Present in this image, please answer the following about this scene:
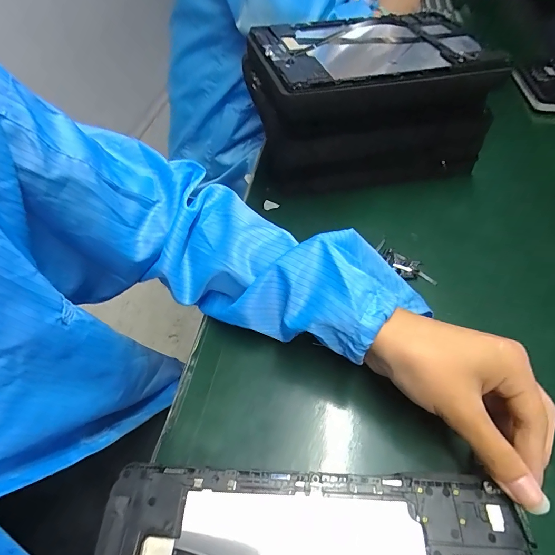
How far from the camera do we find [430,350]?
8.51 inches

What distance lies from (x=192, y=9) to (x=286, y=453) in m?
0.787

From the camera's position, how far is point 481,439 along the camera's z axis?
209mm

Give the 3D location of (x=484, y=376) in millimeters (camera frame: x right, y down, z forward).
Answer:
(127, 61, 216)

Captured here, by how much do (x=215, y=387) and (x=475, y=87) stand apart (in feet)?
1.288

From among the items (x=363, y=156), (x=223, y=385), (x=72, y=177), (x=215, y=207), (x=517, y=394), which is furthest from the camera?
(x=363, y=156)

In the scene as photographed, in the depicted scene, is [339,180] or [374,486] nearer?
[374,486]

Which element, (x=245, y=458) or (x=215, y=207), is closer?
(x=245, y=458)

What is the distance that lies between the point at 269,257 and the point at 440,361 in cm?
14.3

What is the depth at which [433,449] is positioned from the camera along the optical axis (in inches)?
10.72

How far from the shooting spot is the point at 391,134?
386 millimetres

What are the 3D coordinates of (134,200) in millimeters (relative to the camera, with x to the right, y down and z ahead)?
(-117, -63, 289)

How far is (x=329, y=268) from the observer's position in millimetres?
252

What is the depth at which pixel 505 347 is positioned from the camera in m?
0.217

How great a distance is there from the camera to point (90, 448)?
0.288m

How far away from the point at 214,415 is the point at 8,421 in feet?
0.426

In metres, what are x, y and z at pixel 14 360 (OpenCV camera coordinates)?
(-0.161, 0.051, 0.218)

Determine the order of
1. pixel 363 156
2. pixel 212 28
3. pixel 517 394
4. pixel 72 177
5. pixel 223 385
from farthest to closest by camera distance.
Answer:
1. pixel 212 28
2. pixel 363 156
3. pixel 223 385
4. pixel 72 177
5. pixel 517 394

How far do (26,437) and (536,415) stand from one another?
32.3 centimetres

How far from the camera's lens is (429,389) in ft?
0.717

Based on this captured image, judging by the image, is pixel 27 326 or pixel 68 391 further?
pixel 68 391

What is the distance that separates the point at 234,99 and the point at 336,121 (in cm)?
40.9

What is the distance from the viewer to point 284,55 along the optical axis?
352mm
